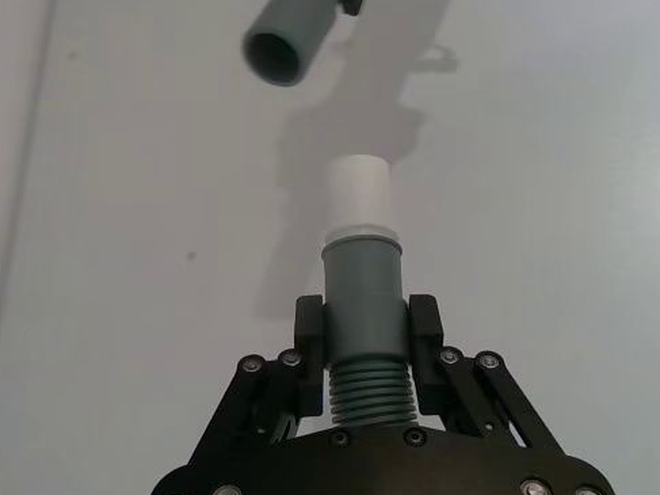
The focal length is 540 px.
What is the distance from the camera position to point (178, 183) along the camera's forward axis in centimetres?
34.6

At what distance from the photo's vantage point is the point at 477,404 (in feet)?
0.41

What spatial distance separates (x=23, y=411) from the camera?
0.996 feet

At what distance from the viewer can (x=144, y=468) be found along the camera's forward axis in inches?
10.66

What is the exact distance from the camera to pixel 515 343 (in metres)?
0.25

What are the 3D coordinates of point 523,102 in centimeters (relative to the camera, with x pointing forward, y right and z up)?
(30.4, 11.2, 8.4)

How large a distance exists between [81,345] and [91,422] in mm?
46

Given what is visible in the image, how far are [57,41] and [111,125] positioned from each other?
12.3 centimetres

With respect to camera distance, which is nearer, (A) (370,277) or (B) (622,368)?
(A) (370,277)

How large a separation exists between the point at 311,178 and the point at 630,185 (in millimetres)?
175

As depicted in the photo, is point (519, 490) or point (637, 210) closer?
point (519, 490)

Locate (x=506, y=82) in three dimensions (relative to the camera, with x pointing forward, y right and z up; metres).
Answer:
(0.313, 0.104, 0.098)

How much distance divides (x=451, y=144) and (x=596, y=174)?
3.13 inches

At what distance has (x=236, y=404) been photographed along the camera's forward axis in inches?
5.04

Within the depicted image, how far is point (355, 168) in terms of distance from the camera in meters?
0.17

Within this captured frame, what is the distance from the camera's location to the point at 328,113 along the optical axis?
1.102 ft

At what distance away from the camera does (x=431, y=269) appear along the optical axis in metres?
0.28

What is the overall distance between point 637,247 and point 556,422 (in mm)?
96

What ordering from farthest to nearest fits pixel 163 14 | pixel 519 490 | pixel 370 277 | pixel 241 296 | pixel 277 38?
pixel 163 14, pixel 241 296, pixel 277 38, pixel 370 277, pixel 519 490

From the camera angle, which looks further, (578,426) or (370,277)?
(578,426)

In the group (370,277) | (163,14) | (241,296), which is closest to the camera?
(370,277)

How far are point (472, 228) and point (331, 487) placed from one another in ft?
0.69

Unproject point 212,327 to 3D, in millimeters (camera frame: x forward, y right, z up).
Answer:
(296, -65, -44)
